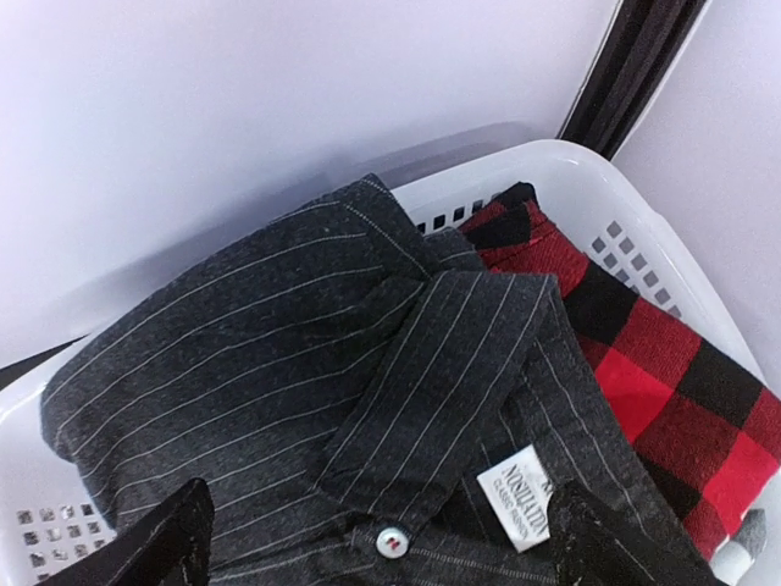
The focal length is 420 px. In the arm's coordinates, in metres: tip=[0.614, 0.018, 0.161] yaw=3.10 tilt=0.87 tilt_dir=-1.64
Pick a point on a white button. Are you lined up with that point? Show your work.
White button: at (392, 542)
Spot straight below the gripper: (378, 496)
Offset right in the image ≈ 0.005 m
Offset up in the image ≈ -0.017 m
Image right, in the arm's axes = (cos(yaw), sin(yaw)) = (cos(3.10), sin(3.10)) = (-0.999, 0.042)
Image up, in the arm's axes = (-sin(yaw), cos(yaw)) = (-0.042, -0.999)
Move = offset right × image right + offset up × image up = 0.005 × (-0.999, 0.042) + (-0.017) × (-0.042, -0.999) = (-0.004, 0.017) m
Target = tip + move = (0.614, 0.018) + (-0.004, 0.017) = (0.610, 0.035) m
Length of the move = √((-0.004)² + 0.017²) = 0.017 m
Lined up (within 0.02 m)? 0.017 < 0.02, so yes
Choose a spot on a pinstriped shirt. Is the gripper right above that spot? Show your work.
Pinstriped shirt: at (337, 369)
Spot straight below the gripper: (378, 496)
Offset right in the image ≈ -0.014 m
Offset up in the image ≈ 0.043 m
Image right, in the arm's axes = (cos(yaw), sin(yaw)) = (cos(3.10), sin(3.10)) = (-0.999, 0.042)
Image up, in the arm's axes = (-sin(yaw), cos(yaw)) = (-0.042, -0.999)
Move = offset right × image right + offset up × image up = -0.014 × (-0.999, 0.042) + 0.043 × (-0.042, -0.999) = (0.012, -0.044) m
Target = tip + move = (0.614, 0.018) + (0.012, -0.044) = (0.626, -0.026) m
Length of the move = √(0.012² + (-0.044)²) = 0.046 m
Lined up (within 0.02 m)? 0.046 ≥ 0.02, so no
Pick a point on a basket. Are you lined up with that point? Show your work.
Basket: at (53, 525)
Spot straight below the gripper: (378, 496)
Offset right in the image ≈ -0.157 m
Offset up in the image ≈ -0.036 m
Image right, in the arm's axes = (cos(yaw), sin(yaw)) = (cos(3.10), sin(3.10)) = (-0.999, 0.042)
Image up, in the arm's axes = (-sin(yaw), cos(yaw)) = (-0.042, -0.999)
Move = offset right × image right + offset up × image up = -0.157 × (-0.999, 0.042) + (-0.036) × (-0.042, -0.999) = (0.158, 0.029) m
Target = tip + move = (0.614, 0.018) + (0.158, 0.029) = (0.772, 0.047) m
Length of the move = √(0.158² + 0.029²) = 0.161 m
Lined up (within 0.02 m)? 0.161 ≥ 0.02, so no
